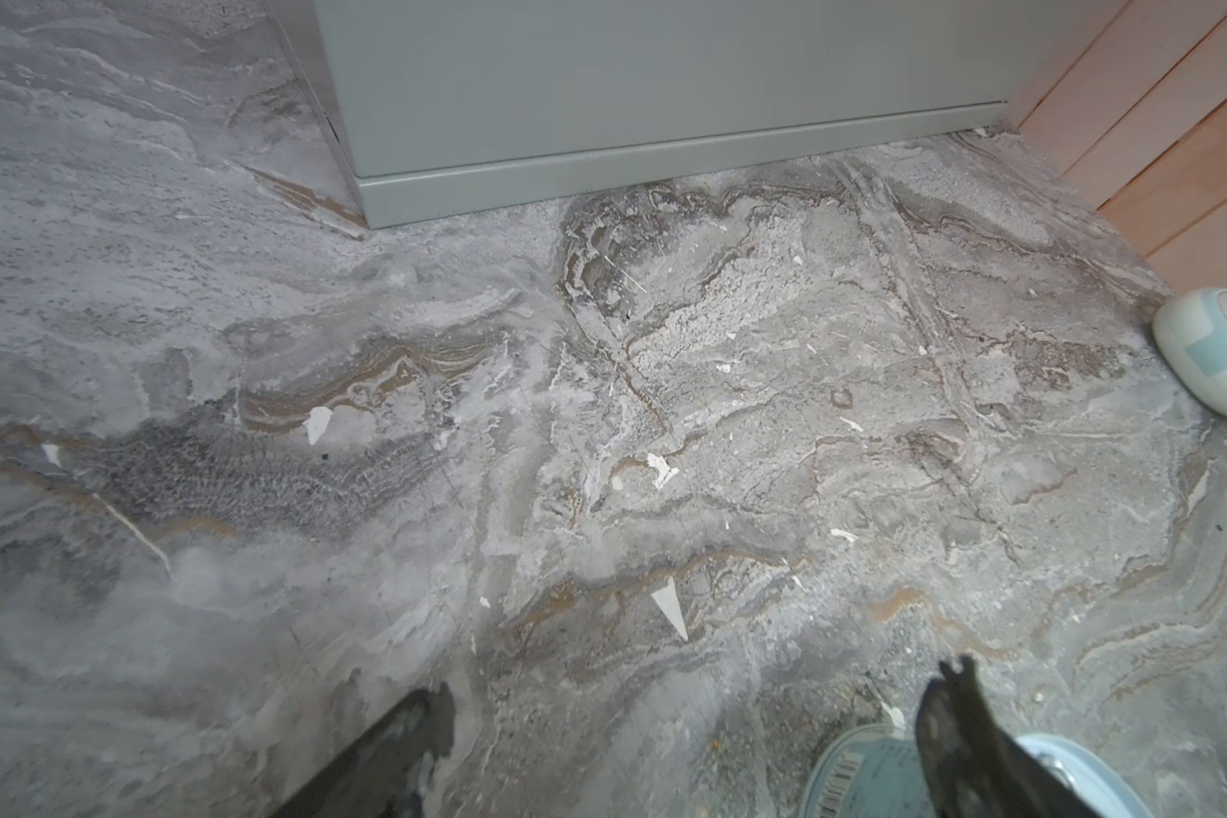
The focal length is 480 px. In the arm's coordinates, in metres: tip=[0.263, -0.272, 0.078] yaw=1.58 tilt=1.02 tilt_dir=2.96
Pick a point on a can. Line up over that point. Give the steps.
Can: pixel (867, 796)
Going straight down, the gripper lands at: (608, 721)
Offset right in the image ≈ 0.069 m
Offset up in the image ≈ -0.018 m
Image right, in the arm's axes = (cos(yaw), sin(yaw)) = (cos(1.58), sin(1.58)) = (-0.009, 1.000)
Image up, in the arm's axes = (-sin(yaw), cos(yaw)) = (-1.000, -0.009)
Move = offset right · image right + offset up · image up = 0.069 · (-0.009, 1.000) + (-0.018) · (-1.000, -0.009) = (0.017, 0.069) m
Target = tip + move = (0.263, -0.272) + (0.017, 0.069) = (0.280, -0.203) m
Distance to move = √(0.017² + 0.069²) = 0.071 m
Already lined up (within 0.02 m)? 0.071 ≥ 0.02, so no
